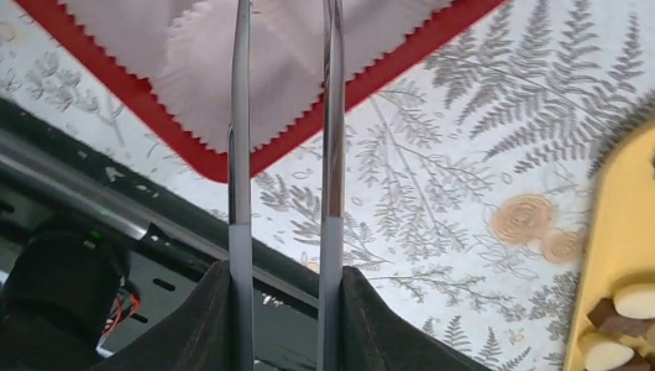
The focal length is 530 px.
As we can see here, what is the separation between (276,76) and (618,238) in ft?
0.803

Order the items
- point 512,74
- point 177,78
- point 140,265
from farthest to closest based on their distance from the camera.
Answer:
point 140,265 → point 512,74 → point 177,78

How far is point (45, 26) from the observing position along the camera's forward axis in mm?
204

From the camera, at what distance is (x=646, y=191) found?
32.9 cm

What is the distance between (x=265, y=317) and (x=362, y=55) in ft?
0.698

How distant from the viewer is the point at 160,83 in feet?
0.803

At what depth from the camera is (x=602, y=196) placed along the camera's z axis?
0.321 metres

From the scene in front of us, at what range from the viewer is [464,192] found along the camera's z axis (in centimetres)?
32.7

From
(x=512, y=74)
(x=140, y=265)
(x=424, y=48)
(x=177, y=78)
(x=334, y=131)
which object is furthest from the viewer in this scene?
(x=140, y=265)

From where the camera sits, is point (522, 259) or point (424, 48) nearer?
point (424, 48)

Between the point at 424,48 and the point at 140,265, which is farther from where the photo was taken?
the point at 140,265

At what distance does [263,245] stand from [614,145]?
219mm

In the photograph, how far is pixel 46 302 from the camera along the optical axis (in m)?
0.276

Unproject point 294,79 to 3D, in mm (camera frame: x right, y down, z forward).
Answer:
(-17, -52, 263)

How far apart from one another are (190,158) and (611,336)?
0.327 m

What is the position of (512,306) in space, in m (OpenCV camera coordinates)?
(0.132, 0.087, 0.386)

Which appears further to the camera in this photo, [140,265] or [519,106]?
[140,265]

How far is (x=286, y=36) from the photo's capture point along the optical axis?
25.7cm

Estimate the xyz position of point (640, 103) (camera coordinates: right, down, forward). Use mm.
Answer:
(170, -44, 298)

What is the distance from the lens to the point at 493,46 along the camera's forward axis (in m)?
0.277

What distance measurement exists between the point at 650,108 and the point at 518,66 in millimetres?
82

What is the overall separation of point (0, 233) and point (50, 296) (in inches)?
2.78

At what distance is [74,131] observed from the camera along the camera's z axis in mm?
291
